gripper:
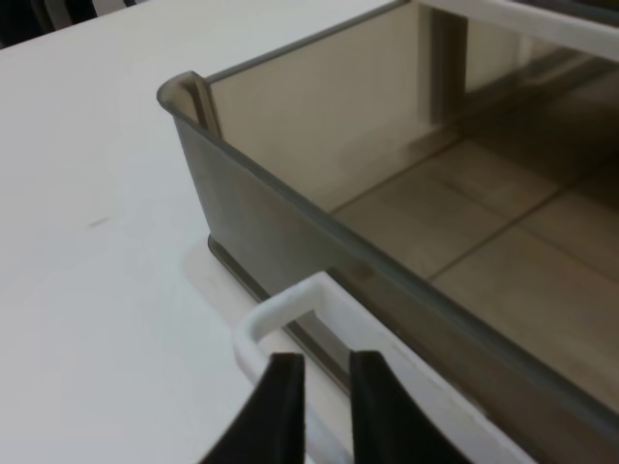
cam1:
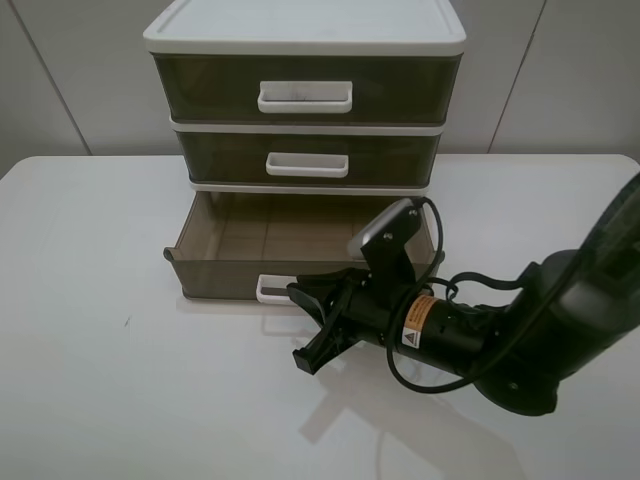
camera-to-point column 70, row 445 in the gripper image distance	22.1 cm
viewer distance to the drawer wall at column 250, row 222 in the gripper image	22.6 cm
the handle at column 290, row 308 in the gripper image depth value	18.1 cm
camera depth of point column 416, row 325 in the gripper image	15.4 cm
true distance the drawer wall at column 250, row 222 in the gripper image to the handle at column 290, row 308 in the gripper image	5.5 cm
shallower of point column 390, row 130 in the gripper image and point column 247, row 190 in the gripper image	point column 247, row 190 in the gripper image
